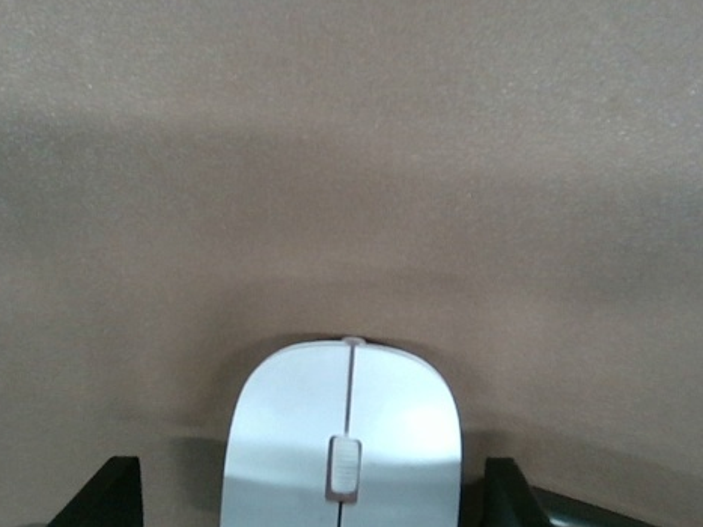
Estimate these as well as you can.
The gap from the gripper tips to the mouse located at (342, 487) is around 3.5 cm.
